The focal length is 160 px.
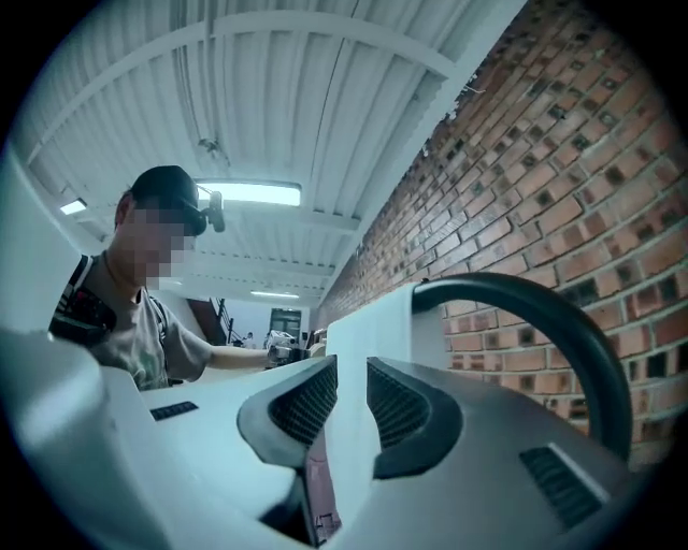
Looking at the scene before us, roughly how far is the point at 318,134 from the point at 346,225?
3.314 feet

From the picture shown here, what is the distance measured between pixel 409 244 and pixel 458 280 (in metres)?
0.784

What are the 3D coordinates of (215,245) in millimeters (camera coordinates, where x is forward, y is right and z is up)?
(2371, -2305, 554)

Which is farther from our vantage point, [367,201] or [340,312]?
[340,312]

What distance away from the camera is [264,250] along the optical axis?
2.614 meters

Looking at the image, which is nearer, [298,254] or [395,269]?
[395,269]

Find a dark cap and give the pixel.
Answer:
[165, 186]

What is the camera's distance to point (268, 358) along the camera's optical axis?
0.475m

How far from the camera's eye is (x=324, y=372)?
93 mm

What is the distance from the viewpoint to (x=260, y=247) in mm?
2503

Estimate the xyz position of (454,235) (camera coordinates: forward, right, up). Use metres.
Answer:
(0.533, 0.396, 0.154)

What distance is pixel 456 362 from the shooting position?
1.478 ft

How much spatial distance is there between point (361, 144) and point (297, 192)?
25.55 inches

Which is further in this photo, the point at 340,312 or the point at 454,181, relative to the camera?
the point at 340,312

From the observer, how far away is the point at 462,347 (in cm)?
44.1

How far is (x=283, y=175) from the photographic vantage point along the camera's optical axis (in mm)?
1332

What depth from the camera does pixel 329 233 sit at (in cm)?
219.8

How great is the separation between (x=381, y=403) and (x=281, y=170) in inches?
67.33
